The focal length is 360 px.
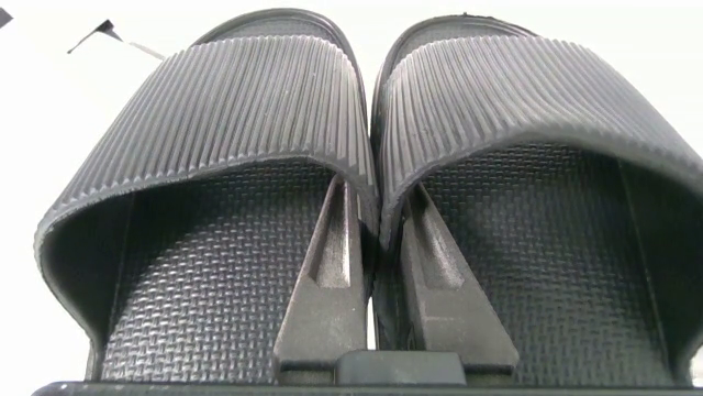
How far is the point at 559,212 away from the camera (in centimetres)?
17.1

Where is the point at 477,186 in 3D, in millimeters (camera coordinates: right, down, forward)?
(63, -5, 176)

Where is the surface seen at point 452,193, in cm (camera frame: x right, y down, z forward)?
(5.0, -0.1, 17.4)

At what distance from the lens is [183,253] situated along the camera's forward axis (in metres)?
0.168

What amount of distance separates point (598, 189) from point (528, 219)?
0.038 m

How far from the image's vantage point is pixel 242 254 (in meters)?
0.166

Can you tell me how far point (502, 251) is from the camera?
165 millimetres

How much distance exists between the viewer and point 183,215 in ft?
0.574

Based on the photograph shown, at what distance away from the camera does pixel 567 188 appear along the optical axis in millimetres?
175

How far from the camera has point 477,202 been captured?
0.570 ft

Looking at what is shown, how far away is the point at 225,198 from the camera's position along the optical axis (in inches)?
6.95

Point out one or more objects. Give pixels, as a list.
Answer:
- black slippers (254, 121)

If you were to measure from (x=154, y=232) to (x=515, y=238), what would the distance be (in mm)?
172
